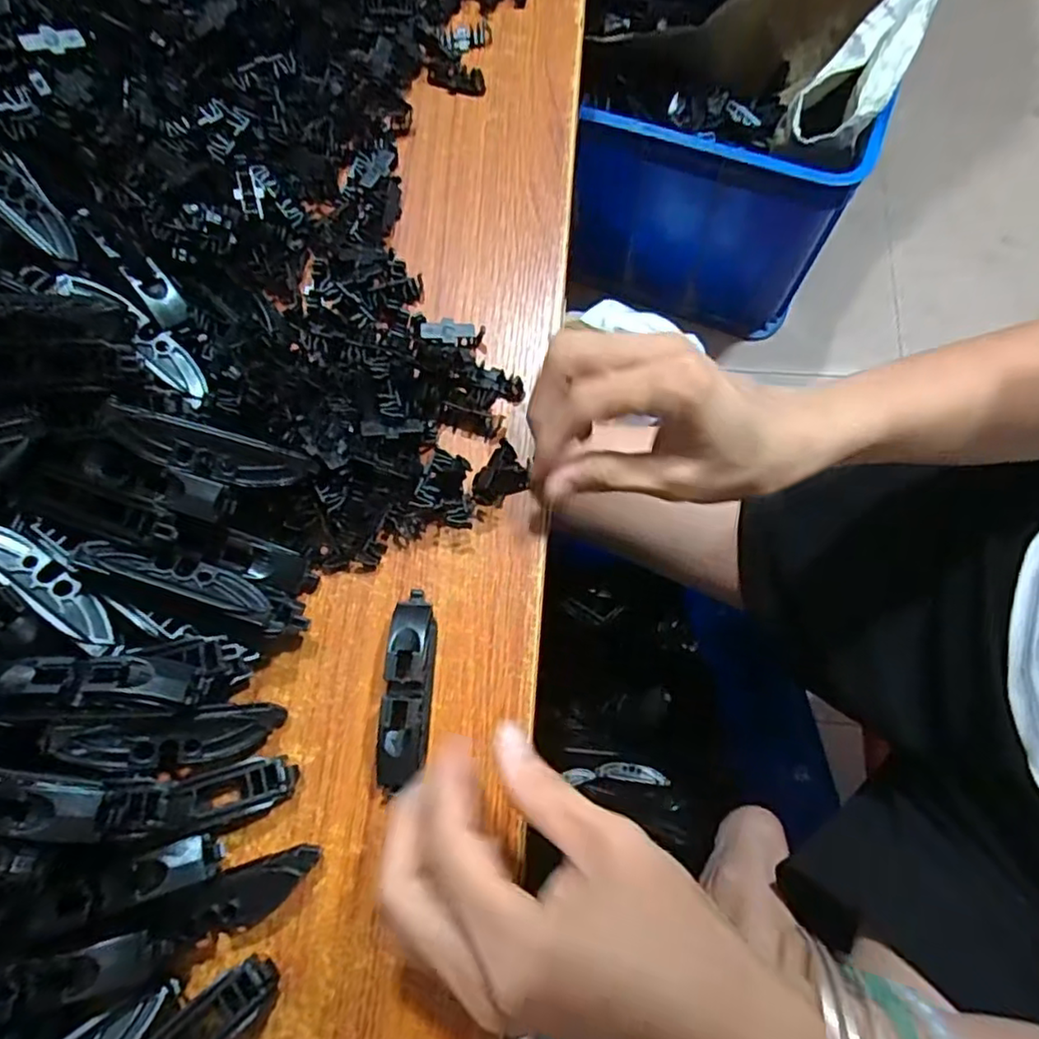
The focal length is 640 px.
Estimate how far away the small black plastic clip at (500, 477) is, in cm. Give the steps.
Edges: (475, 502), (526, 467)
Real span ≈ 2.9 cm
Span in the image = √((526 - 475)² + (502 - 467)²) = 62 px
Depth = focal length × real span / span in the image = 640 × 2.9 / 62 = 29.9 cm
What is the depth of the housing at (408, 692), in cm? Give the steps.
Edges: (414, 590), (397, 792)
Real span ≈ 8.5 cm
Span in the image = √((414 - 397)² + (792 - 590)²) = 203 px
Depth = focal length × real span / span in the image = 640 × 8.5 / 203 = 26.8 cm
